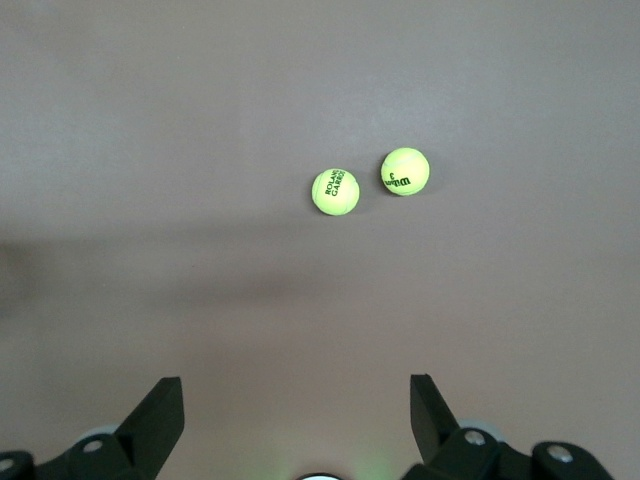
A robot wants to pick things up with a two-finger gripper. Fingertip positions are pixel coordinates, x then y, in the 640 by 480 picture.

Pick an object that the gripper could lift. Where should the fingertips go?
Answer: [[305, 198], [364, 185]]

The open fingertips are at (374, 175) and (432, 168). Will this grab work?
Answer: Yes

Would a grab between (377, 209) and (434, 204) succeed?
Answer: No

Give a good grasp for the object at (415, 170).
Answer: [[399, 200], [407, 141]]

